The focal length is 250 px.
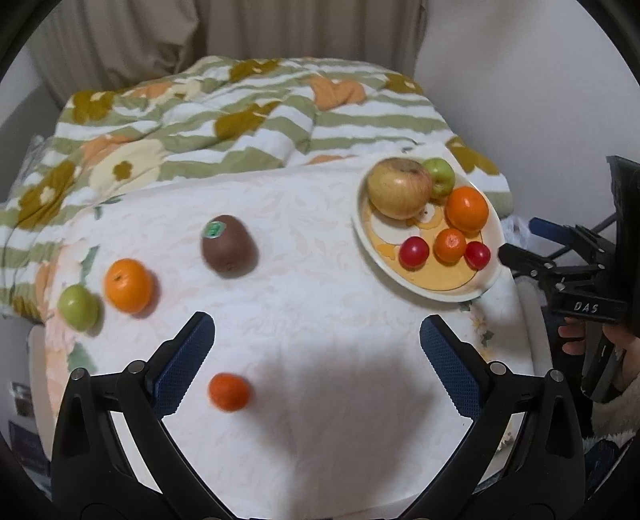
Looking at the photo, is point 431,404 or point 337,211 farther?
point 337,211

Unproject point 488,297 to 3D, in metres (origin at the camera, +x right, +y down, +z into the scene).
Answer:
(0.204, 0.063, 0.241)

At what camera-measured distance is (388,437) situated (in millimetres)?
170

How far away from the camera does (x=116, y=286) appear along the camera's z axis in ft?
0.582

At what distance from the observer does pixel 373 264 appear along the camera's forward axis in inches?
10.12

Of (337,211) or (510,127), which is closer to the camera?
(337,211)

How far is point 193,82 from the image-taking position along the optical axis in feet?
2.453

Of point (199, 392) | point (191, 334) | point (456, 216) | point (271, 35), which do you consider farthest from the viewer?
point (271, 35)

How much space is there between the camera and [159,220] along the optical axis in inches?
10.50

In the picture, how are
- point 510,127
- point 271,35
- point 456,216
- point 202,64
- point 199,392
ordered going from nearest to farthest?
1. point 199,392
2. point 456,216
3. point 510,127
4. point 202,64
5. point 271,35

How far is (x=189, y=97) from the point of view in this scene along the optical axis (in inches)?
28.50

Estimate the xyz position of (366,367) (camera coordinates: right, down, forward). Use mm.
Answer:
(44, 114, 205)

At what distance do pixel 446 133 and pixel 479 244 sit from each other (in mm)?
599

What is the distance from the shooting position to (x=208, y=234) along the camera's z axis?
21.8 centimetres

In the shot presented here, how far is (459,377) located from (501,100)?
3.084 ft

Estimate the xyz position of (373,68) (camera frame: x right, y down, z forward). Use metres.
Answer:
(0.257, -0.826, 0.916)

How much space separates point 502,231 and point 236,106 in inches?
31.03

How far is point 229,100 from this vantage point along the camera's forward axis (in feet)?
2.315

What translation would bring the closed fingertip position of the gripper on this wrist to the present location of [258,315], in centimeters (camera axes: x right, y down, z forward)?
(-5.7, 3.2, 9.3)

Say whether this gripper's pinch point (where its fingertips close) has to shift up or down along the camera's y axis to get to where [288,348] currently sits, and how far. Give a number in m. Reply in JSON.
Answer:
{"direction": "down", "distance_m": 0.060}

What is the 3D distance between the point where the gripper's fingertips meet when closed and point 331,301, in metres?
0.107

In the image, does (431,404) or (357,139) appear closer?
(431,404)

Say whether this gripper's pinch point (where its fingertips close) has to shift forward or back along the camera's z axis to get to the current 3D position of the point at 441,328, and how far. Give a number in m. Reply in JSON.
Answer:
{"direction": "back", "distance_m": 0.038}

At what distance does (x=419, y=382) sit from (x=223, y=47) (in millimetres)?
1457

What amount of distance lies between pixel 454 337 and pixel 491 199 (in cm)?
53.4

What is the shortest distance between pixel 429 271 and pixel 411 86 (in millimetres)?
972

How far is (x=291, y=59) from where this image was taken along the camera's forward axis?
36.04 inches
